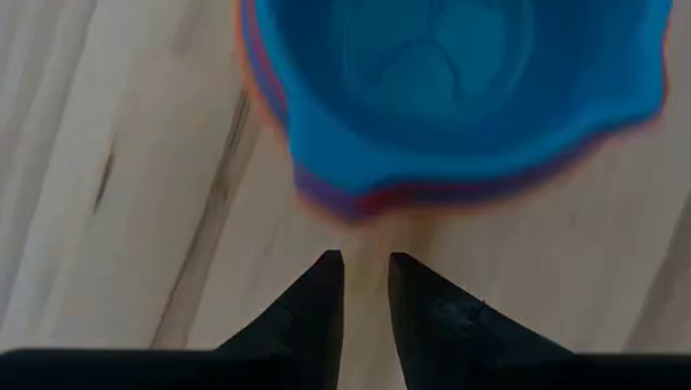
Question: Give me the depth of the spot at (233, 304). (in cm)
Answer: Around 14.4 centimeters.

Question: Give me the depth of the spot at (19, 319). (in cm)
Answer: Around 15.0 centimeters.

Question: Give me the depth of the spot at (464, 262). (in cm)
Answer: Around 13.8 centimeters.

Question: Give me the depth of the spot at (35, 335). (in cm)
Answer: Around 14.9 centimeters.

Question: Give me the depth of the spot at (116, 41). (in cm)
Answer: Around 14.3 centimeters.

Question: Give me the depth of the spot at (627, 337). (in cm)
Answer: Around 13.6 centimeters.

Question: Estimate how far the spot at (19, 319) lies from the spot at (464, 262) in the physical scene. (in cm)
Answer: They're about 16.3 centimeters apart.

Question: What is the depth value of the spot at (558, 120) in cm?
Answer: Roughly 8.0 centimeters.

